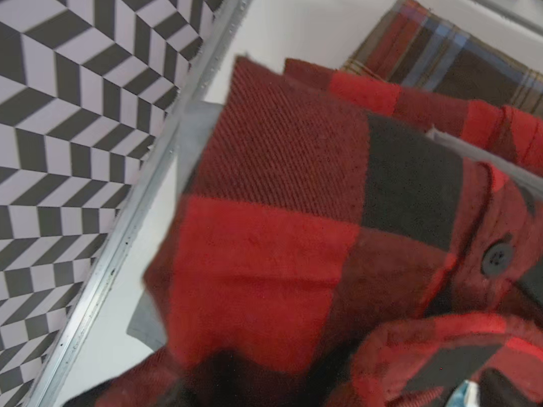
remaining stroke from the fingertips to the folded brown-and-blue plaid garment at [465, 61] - 0.208 m.
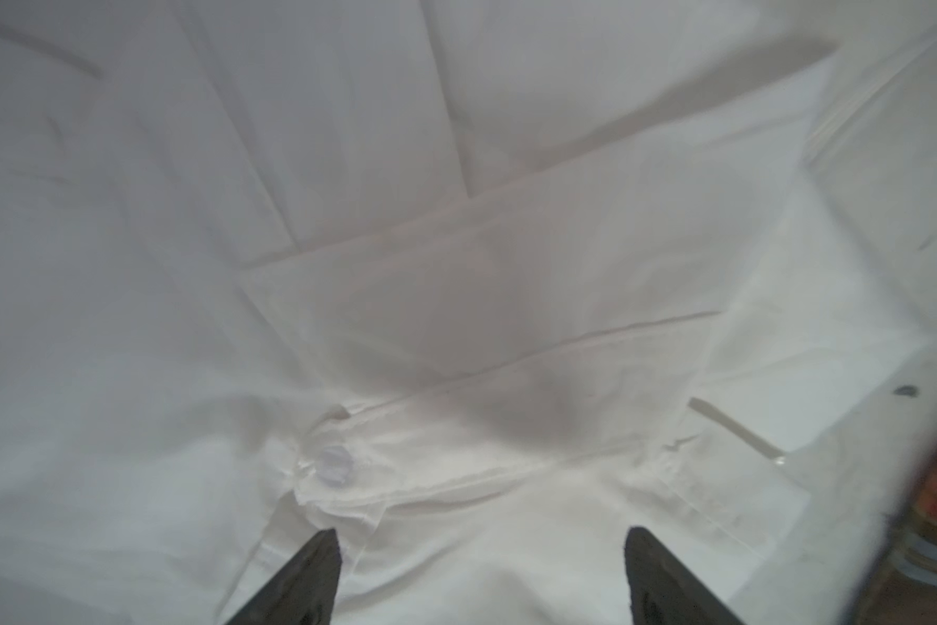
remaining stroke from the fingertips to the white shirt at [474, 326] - 0.039 m.
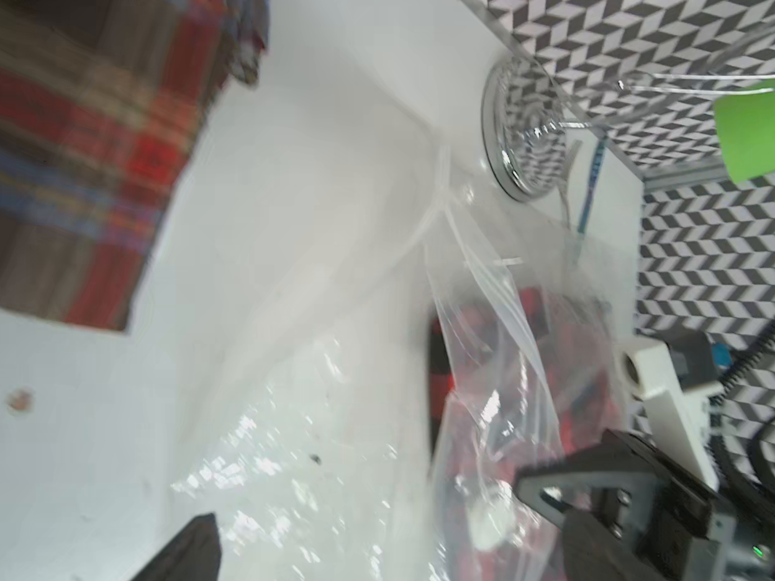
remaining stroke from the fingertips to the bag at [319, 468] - 0.161 m.
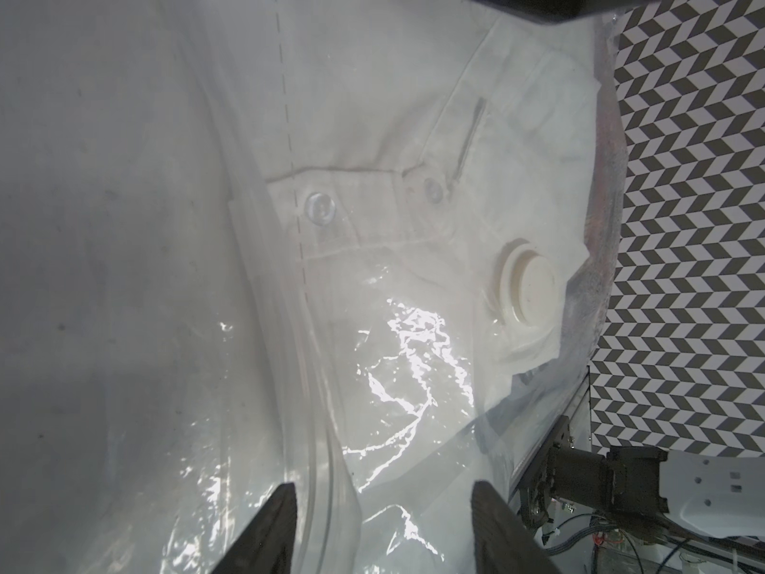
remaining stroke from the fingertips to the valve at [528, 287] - 0.111 m.
